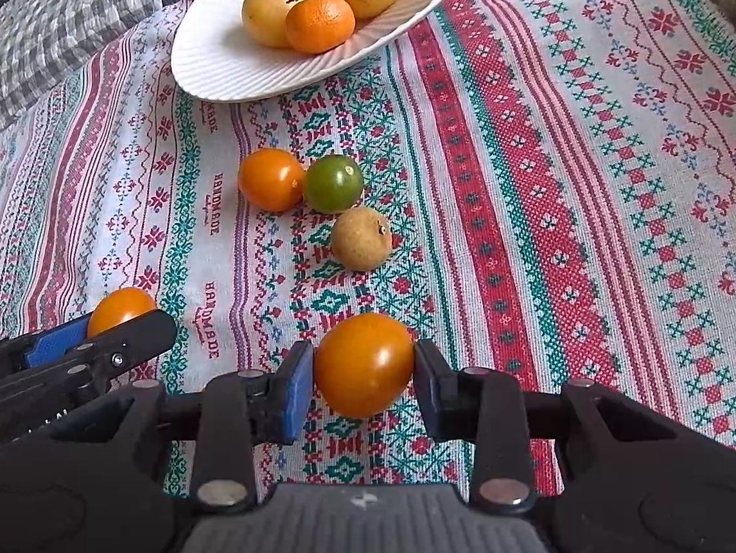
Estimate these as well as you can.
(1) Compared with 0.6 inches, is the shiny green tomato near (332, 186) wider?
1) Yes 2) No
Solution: 1) Yes
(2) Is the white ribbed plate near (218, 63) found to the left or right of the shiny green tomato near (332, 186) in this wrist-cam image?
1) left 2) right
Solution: 1) left
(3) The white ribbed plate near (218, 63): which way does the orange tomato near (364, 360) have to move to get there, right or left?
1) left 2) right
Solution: 1) left
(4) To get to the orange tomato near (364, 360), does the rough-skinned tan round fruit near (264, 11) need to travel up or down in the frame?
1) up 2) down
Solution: 2) down
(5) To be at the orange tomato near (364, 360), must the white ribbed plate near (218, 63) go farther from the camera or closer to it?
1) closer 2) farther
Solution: 1) closer
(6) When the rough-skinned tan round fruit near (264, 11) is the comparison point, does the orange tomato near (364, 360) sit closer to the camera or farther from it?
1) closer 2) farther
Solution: 1) closer
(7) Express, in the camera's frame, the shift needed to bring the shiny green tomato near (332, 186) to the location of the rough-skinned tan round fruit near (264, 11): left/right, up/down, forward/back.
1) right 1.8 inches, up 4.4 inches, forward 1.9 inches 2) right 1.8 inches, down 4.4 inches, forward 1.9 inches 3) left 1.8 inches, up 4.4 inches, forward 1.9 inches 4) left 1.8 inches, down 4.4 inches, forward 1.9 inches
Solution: 3) left 1.8 inches, up 4.4 inches, forward 1.9 inches
